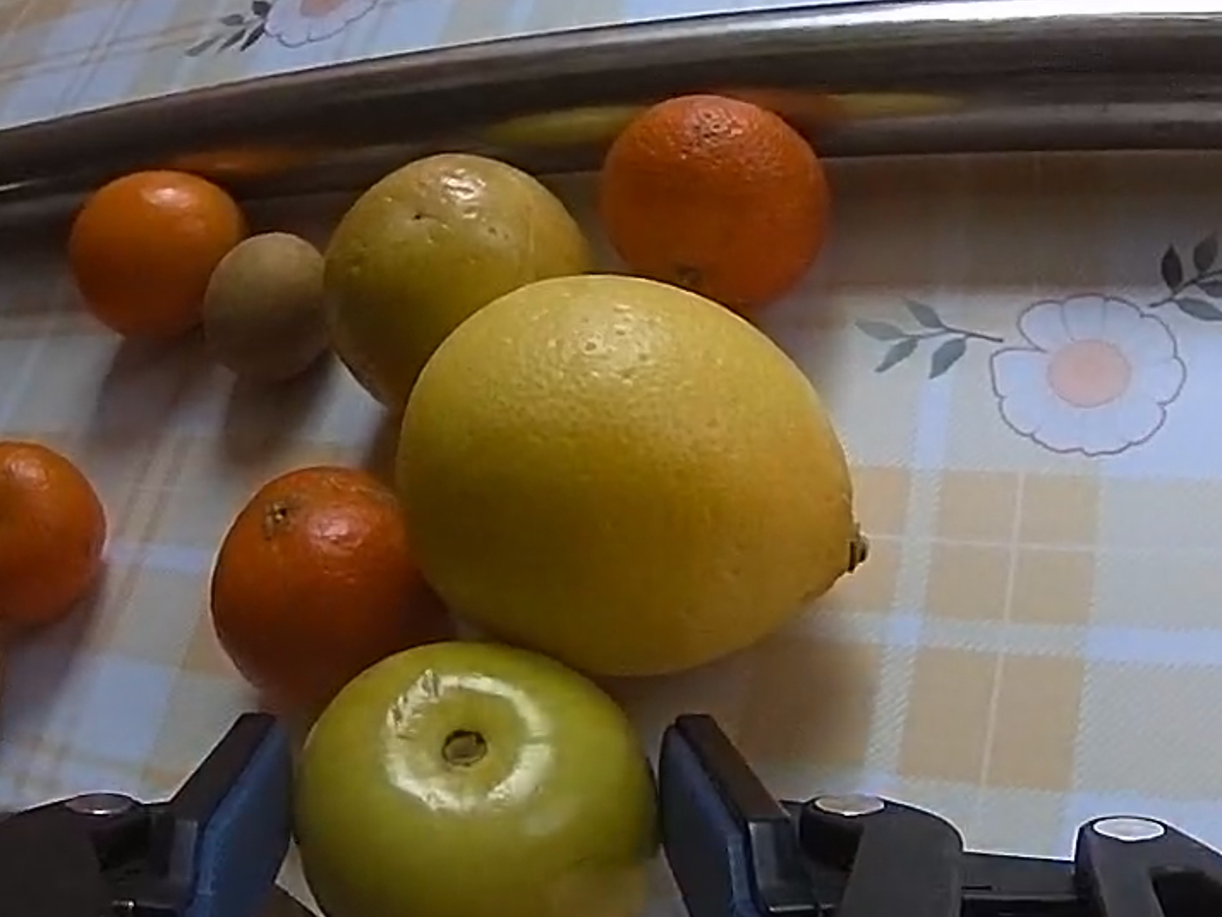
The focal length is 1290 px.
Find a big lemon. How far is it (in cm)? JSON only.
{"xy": [625, 483], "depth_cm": 15.6}
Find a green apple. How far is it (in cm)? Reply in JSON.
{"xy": [472, 794], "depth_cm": 13.2}
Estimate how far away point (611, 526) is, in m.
0.16
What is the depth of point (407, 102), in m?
0.25
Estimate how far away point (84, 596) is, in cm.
25.0
